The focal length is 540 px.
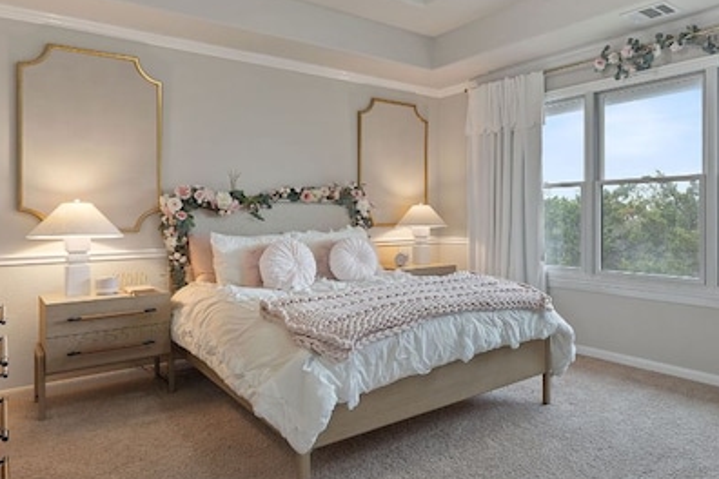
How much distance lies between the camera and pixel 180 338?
366 centimetres

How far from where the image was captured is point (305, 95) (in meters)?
4.83

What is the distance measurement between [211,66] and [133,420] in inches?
104

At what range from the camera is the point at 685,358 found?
3.63m

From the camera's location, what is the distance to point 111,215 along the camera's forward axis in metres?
4.07

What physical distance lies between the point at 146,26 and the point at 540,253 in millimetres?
3507

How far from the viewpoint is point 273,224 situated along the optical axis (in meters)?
4.67

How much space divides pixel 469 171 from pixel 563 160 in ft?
3.15

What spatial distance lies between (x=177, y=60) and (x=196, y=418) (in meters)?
2.61

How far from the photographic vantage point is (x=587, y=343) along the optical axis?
170 inches

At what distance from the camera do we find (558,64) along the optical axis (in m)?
4.35

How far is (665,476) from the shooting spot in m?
2.33

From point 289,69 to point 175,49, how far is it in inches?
36.3

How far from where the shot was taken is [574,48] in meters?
4.16

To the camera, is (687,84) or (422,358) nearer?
(422,358)

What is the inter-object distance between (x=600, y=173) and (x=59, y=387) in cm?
429

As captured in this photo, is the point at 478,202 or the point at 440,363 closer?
the point at 440,363

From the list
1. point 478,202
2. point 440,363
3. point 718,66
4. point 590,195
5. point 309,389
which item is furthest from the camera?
point 478,202

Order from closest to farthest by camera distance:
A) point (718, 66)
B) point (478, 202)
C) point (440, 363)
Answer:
point (440, 363), point (718, 66), point (478, 202)

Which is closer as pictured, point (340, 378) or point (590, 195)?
point (340, 378)

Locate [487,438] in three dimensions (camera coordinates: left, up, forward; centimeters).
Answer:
(-68, -104, 281)

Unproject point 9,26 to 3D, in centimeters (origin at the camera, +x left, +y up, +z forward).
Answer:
(221, 138, 374)

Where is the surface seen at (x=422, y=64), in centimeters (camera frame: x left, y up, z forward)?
(-58, 160, 483)
